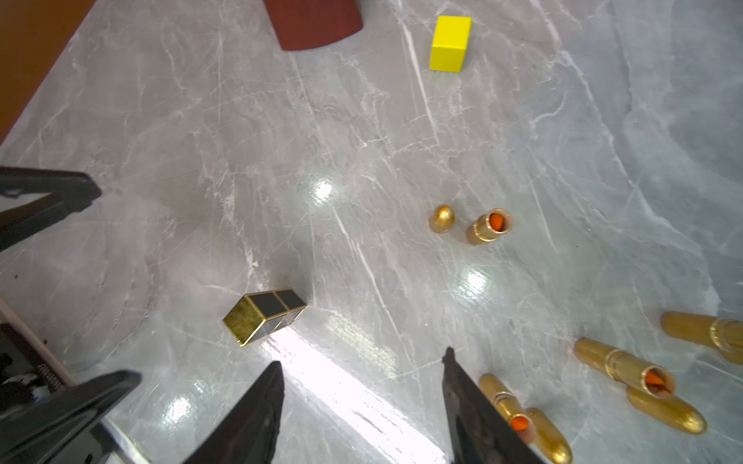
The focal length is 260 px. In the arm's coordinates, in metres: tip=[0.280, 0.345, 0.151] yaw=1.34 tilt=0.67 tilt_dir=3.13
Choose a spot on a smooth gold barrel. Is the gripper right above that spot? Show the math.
Smooth gold barrel: pixel (671, 410)
Going straight down, the gripper lands at: (391, 320)
Error right in the picture ~ 0.178 m
Error up in the picture ~ -0.041 m
Picture right, in the arm's axes = (cos(yaw), sin(yaw)) = (cos(1.34), sin(1.34)) = (0.229, 0.973)
Picture up, in the arm's axes = (-sin(yaw), cos(yaw)) = (-0.973, 0.229)
Move = error right * picture right + error up * picture up = 0.178 * (0.229, 0.973) + (-0.041) * (-0.973, 0.229) = (0.081, 0.164) m
Goal = tip + move = (0.280, 0.345) + (0.081, 0.164) = (0.361, 0.509) m
Length of the move = sqrt(0.081**2 + 0.164**2) = 0.183 m
Lined up (within 0.02 m)? 0.183 >= 0.02, so no
